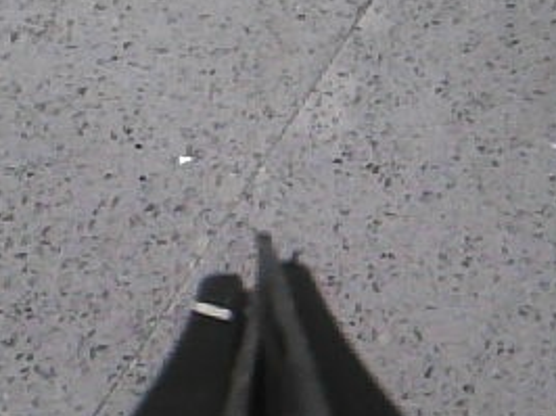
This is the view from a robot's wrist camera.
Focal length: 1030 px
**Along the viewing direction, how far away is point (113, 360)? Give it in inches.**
11.1 inches

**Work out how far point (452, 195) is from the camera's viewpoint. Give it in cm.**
30.8 centimeters

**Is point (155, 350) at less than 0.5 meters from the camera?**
yes

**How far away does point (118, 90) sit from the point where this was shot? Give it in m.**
0.313 meters

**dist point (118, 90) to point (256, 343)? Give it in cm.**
22.5 centimeters

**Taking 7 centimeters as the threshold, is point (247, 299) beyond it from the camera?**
yes

